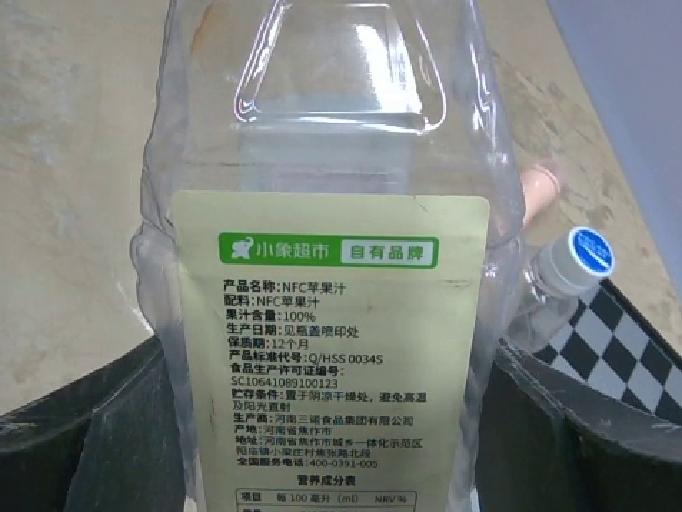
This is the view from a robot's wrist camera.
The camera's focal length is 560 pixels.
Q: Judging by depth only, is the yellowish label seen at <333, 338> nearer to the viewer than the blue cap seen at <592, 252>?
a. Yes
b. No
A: a.
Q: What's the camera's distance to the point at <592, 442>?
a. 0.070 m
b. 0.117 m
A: a.
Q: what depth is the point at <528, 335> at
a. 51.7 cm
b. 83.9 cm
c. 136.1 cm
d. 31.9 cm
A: d.
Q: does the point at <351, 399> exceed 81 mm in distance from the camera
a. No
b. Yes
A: b.
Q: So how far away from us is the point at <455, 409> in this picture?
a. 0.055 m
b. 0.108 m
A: b.
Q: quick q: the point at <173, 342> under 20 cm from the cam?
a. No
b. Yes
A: b.
